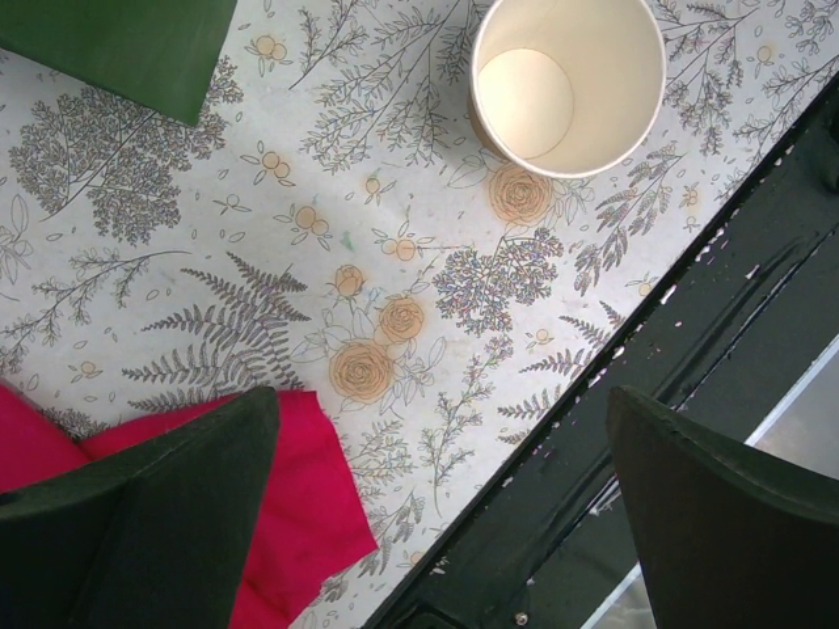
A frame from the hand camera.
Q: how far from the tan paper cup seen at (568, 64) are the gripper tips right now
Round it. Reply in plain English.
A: The distance separating the tan paper cup seen at (568, 64) from the fingertips is 24 centimetres.
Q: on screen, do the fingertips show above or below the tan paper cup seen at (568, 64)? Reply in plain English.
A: In the camera image, the fingertips are below the tan paper cup seen at (568, 64).
